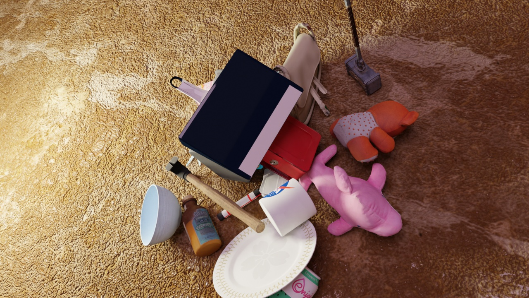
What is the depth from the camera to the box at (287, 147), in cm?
89.3
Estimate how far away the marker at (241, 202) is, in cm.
94.1
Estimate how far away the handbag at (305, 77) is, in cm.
95.2
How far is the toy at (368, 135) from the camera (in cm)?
85.9
